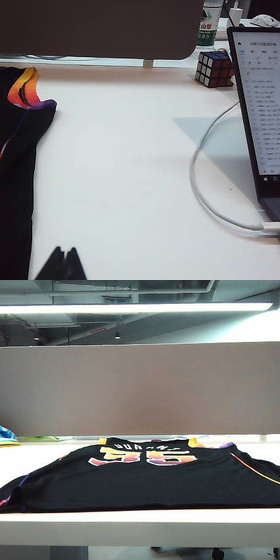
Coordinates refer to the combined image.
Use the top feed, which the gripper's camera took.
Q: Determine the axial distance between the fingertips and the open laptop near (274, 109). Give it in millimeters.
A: 247mm
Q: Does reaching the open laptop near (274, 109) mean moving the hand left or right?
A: right
